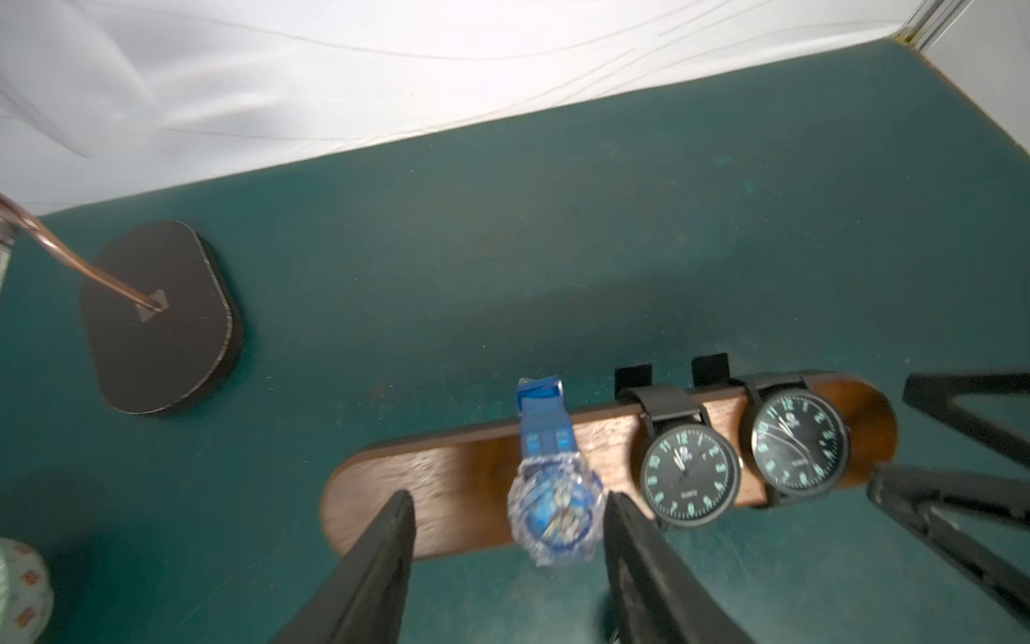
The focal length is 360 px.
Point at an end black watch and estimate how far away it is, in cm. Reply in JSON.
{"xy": [800, 444], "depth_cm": 14.5}
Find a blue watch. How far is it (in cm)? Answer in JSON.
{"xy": [558, 513], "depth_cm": 13.5}
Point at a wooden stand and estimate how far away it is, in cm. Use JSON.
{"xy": [446, 480], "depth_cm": 15.1}
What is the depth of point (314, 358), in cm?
34.0
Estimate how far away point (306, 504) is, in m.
0.29
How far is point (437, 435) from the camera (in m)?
0.16
